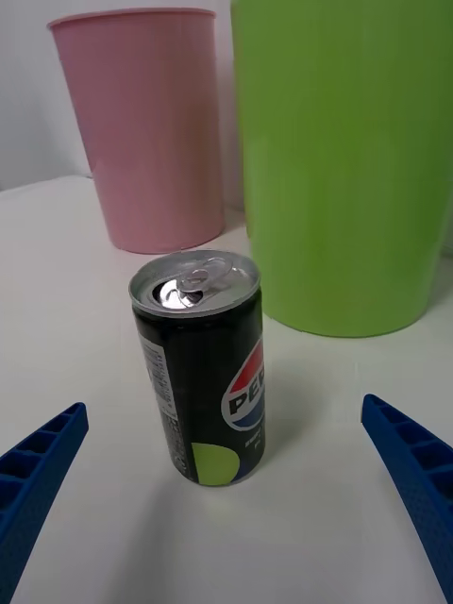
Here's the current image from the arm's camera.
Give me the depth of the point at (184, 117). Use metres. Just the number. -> 0.364
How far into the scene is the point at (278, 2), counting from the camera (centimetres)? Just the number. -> 18.1
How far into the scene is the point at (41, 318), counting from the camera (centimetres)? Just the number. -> 32.9
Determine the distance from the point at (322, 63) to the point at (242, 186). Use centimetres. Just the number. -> 33.6
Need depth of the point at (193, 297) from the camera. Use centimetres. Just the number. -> 13.7
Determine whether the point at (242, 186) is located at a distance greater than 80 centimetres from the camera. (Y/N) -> N
